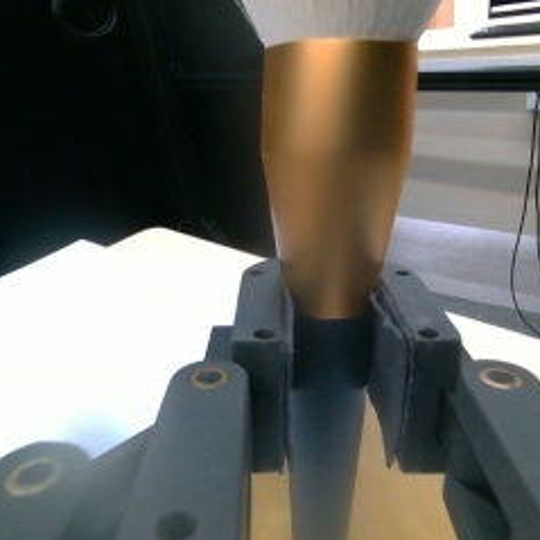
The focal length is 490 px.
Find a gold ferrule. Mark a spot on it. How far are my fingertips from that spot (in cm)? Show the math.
Where the fingertips would meet: pixel (320, 298), depth ≈ 11.2 cm
Gold ferrule: pixel (340, 82), depth ≈ 7.4 cm
Ahead = object depth - fingertip depth = 7.4 - 11.2 = -3.8 cm
Right of the fingertips ≈ 0.0 cm
Down from the fingertips ≈ -3.5 cm
Straight-line distance = sqrt(ahead^2 + right^2 + down^2) = sqrt((-3.8)^2 + 0.0^2 + (-3.5)^2) = 5.2 cm
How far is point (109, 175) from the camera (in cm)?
133.9
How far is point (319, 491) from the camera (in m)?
0.118
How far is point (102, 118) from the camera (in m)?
1.320
